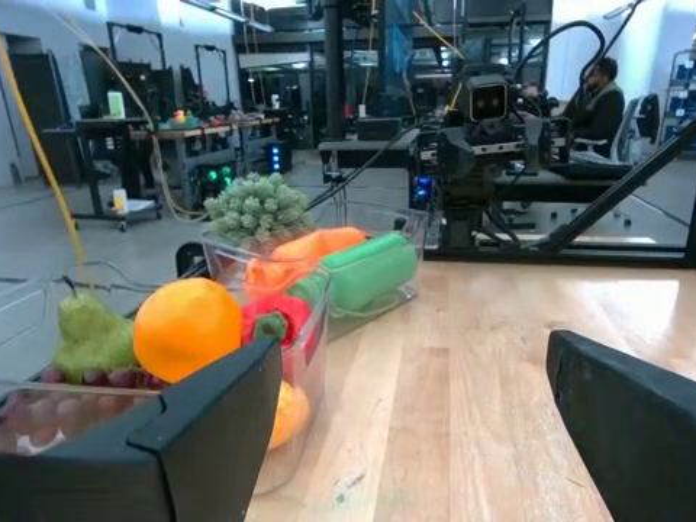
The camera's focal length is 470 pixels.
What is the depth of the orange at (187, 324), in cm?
31.5
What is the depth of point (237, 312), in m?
0.352
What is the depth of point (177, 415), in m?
0.067
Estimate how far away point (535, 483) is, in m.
0.311
